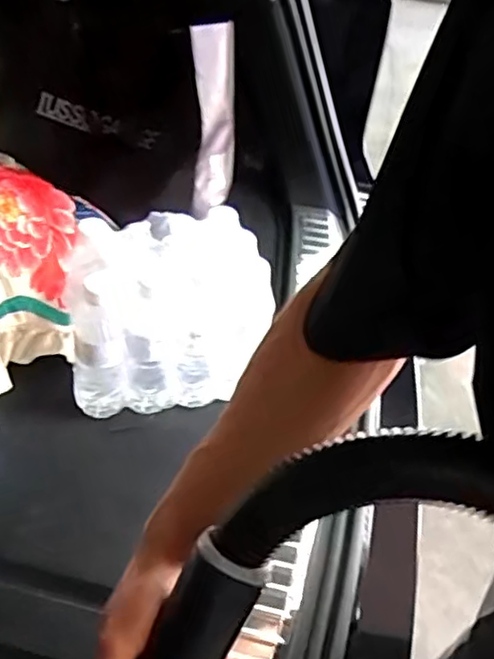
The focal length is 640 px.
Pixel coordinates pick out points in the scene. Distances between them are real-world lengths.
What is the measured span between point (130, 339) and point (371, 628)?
42.1 cm

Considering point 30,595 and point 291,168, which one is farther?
point 291,168

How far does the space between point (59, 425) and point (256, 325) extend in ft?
0.85

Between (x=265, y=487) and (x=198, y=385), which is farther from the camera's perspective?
(x=198, y=385)

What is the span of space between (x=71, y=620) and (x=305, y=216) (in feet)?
2.57

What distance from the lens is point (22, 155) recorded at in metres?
1.02

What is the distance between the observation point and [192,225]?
74.6 centimetres

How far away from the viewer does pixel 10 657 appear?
0.52 metres

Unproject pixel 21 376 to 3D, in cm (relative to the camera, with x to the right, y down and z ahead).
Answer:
(-27.7, 5.8, 75.8)

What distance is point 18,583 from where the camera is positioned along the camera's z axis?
57.7 centimetres

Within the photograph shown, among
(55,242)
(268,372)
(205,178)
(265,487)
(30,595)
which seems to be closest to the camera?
(265,487)

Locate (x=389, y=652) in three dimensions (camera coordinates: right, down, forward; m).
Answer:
(0.158, 0.358, 0.682)

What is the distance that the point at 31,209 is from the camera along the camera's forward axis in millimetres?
855

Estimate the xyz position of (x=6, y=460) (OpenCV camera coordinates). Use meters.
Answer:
(-0.267, 0.145, 0.673)

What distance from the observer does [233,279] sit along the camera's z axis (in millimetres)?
700

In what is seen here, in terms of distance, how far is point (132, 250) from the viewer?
68.4cm

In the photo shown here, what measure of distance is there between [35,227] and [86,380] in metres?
0.25

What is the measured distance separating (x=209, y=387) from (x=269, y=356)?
1.208 ft

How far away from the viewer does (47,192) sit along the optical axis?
0.91m

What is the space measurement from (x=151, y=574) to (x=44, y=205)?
2.037 feet

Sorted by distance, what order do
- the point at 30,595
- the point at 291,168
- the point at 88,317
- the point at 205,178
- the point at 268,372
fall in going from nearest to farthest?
the point at 268,372 < the point at 30,595 < the point at 88,317 < the point at 205,178 < the point at 291,168

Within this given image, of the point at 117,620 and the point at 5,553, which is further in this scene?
the point at 5,553

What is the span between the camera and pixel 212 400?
790mm
